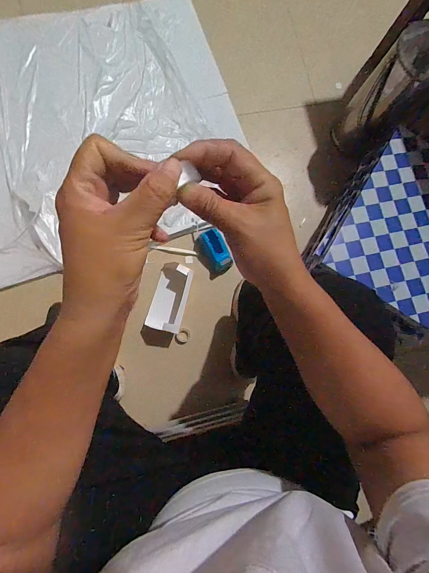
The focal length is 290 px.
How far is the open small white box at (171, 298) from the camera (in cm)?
74.5
